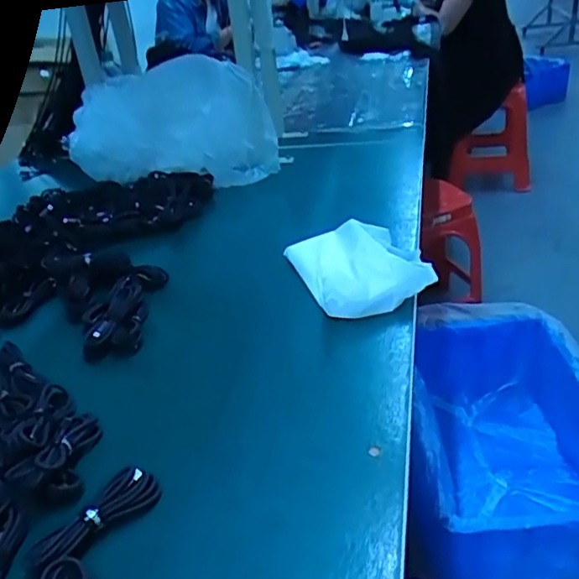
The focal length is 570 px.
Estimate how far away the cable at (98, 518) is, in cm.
45.7
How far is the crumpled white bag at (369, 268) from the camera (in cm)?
73.0
